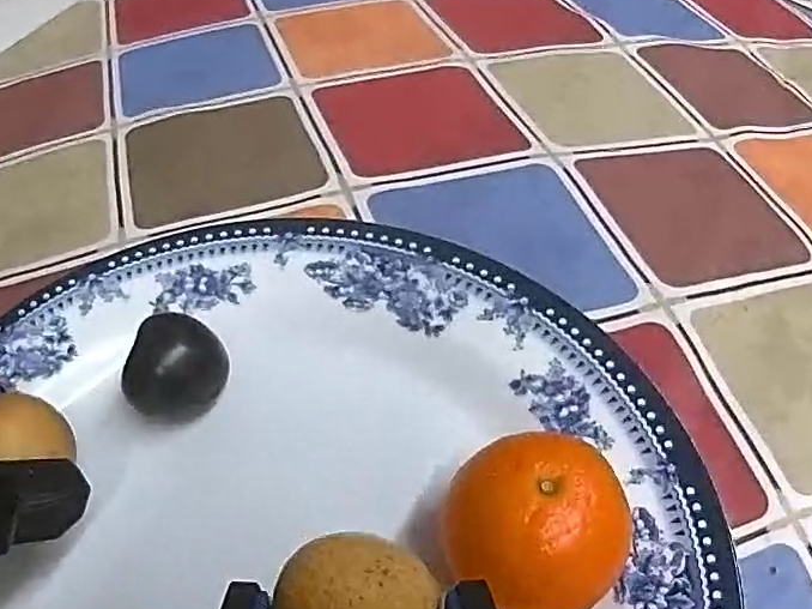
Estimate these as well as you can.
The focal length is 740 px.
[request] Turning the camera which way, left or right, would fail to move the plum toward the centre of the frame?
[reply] Right.
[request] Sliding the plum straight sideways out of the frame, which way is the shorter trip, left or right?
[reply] Left.
